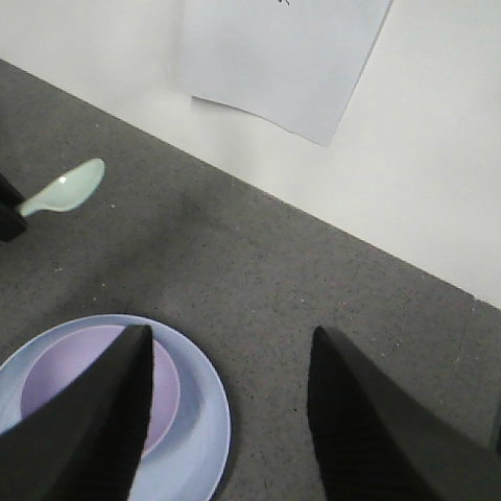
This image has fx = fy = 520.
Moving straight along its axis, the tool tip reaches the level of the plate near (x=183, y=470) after 249 mm.
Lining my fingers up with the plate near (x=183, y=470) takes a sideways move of 44 mm to the left.
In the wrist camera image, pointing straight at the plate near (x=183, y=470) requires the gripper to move down.
